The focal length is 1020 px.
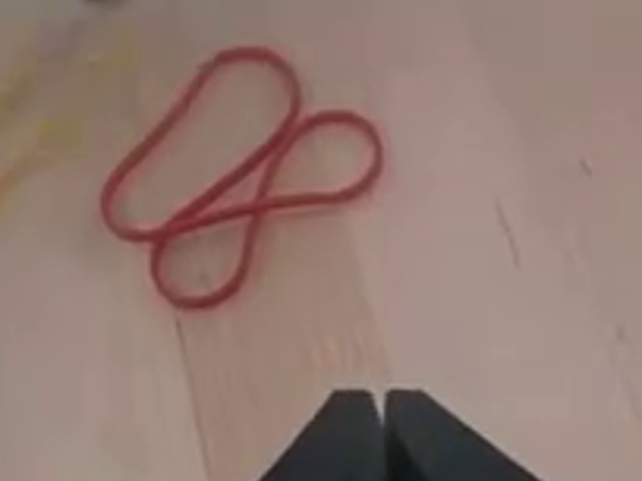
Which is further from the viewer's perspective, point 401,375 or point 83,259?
point 83,259

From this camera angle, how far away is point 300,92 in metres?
0.28

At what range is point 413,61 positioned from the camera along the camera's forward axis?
27.3cm

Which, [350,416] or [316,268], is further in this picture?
[316,268]

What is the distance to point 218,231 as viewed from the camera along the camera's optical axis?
0.842 feet

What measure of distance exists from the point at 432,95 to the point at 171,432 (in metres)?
0.11

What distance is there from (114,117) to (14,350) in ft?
0.23

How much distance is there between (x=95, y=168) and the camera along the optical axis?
273mm

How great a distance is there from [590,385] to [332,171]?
0.273 feet

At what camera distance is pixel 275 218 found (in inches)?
10.07

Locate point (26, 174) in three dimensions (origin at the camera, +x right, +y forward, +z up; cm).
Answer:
(-8.0, 27.5, 1.8)

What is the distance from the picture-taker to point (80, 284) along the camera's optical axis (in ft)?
0.84

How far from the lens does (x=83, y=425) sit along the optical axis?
236mm

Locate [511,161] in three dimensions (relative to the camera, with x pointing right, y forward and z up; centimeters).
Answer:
(4.7, 25.4, 1.9)

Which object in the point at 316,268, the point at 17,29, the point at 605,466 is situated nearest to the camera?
the point at 605,466

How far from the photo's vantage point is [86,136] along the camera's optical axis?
0.914 ft

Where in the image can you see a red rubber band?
[240,174]
